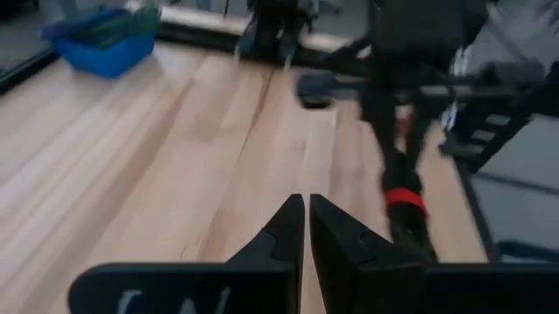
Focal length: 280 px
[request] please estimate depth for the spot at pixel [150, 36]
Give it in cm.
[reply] ~55.1 cm
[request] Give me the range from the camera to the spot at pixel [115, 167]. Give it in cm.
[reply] ~37.3 cm
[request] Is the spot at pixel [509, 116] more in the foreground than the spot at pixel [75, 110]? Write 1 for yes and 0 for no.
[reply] 0
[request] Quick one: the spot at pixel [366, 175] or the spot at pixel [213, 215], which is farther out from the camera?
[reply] the spot at pixel [366, 175]
